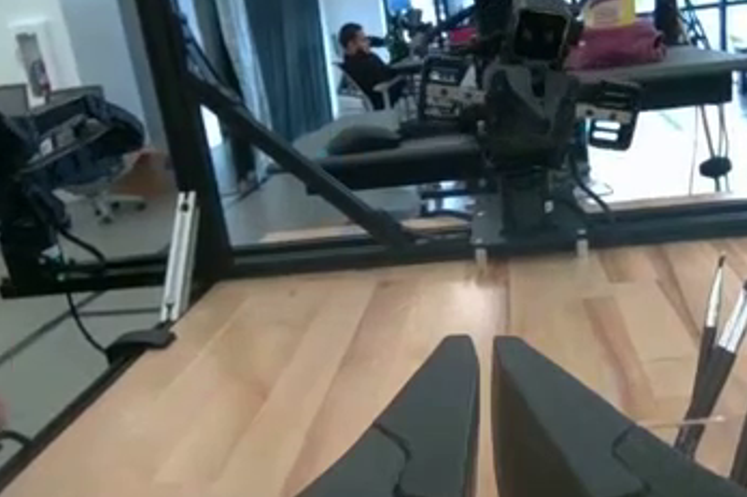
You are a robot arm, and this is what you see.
end effector lateral offset to the dark-handled brush at x=737, y=328 (centimetres; use signs: + is right): 14.1
the dark-handled brush at x=737, y=328 distance from lens (centimetres): 33.1
